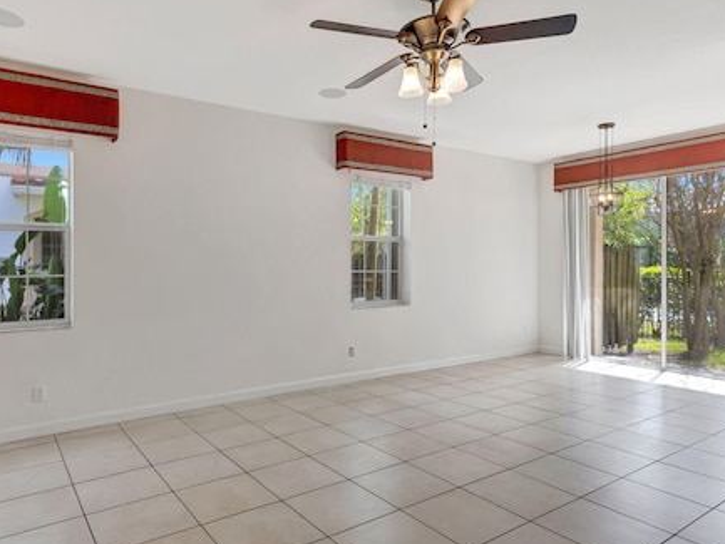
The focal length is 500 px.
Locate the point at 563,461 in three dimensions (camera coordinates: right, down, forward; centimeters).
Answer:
(130, 123, 338)

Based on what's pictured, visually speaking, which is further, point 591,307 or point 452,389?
point 591,307

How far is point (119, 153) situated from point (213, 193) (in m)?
0.84

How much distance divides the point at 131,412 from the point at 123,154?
212cm

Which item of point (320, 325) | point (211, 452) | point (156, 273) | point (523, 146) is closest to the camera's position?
point (211, 452)

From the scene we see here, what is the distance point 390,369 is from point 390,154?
2409 millimetres

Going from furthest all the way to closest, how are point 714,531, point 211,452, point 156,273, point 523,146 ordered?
point 523,146, point 156,273, point 211,452, point 714,531

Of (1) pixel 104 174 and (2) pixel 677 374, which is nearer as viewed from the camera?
(1) pixel 104 174

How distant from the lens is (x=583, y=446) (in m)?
3.67

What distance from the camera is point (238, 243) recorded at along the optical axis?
14.9ft

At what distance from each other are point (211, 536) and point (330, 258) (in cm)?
317

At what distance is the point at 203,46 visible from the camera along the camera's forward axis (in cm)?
321

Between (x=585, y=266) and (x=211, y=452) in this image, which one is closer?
(x=211, y=452)

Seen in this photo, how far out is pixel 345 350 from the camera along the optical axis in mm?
5326

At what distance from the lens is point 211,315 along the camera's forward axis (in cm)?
441

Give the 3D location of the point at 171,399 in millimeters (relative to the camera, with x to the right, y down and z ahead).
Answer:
(-1655, 1094, 4214)

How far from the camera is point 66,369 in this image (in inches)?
146

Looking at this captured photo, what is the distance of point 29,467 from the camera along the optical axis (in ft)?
10.1

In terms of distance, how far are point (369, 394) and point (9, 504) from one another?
3050mm

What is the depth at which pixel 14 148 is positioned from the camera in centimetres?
355

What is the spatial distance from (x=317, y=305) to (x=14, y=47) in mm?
3281

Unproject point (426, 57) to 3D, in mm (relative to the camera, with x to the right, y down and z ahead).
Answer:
(321, -1106, 2536)

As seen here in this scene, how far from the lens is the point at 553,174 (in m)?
7.06
